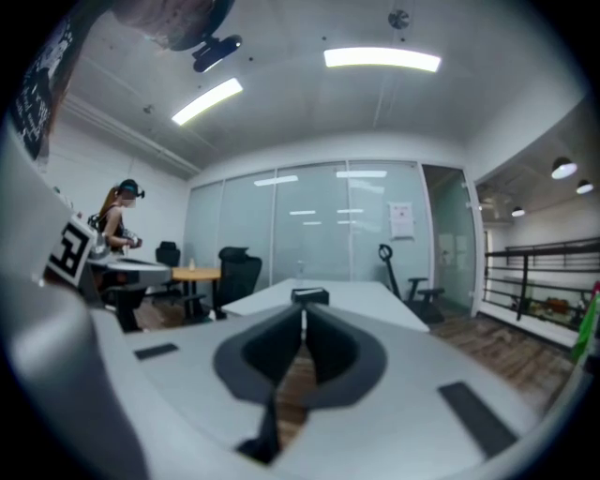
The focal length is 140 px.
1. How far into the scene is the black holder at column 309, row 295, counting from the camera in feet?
The distance between the lens and the black holder at column 309, row 295 is 2.4ft.
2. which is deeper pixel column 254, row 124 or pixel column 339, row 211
Ranking pixel column 254, row 124 and pixel column 339, row 211 by depth, the farther comes out as pixel column 254, row 124.
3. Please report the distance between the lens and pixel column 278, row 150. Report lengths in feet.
The camera is separated from pixel column 278, row 150 by 7.1ft.
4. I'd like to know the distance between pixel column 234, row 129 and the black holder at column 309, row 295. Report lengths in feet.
A string stretched from pixel column 234, row 129 to the black holder at column 309, row 295 would measure 11.3ft.
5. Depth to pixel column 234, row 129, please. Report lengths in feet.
The z-distance from the camera to pixel column 234, row 129 is 7.8ft.
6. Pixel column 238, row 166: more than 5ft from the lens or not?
yes
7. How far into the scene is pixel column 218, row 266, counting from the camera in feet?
Pixel column 218, row 266 has a depth from the camera of 7.2ft.
